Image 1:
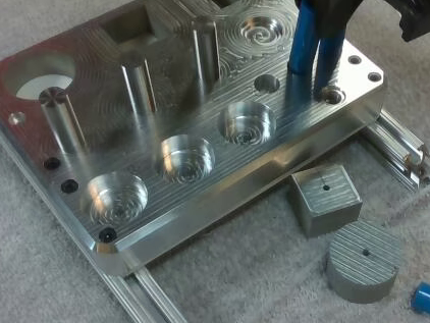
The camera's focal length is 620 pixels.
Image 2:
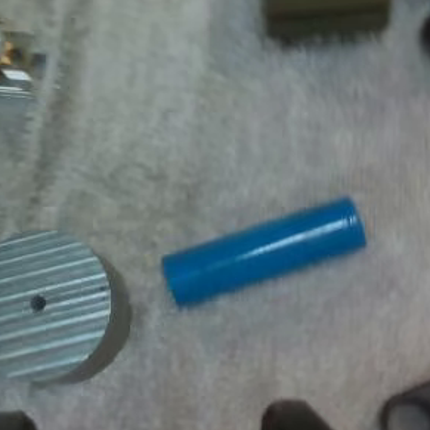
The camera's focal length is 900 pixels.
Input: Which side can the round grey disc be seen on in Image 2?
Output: Left
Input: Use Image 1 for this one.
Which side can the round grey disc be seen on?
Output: Right
